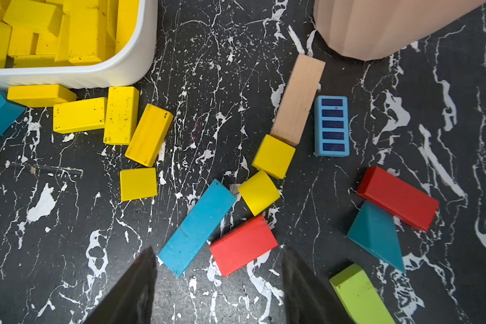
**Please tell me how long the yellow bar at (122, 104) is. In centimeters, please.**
6.1 cm.

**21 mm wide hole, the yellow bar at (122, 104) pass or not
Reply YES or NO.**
NO.

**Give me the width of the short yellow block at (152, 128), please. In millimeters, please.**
32 mm.

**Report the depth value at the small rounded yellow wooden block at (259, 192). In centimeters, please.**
20.1 cm.

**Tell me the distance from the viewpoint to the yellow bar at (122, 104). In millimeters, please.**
239 mm.

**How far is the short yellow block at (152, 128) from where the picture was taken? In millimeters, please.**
233 mm.

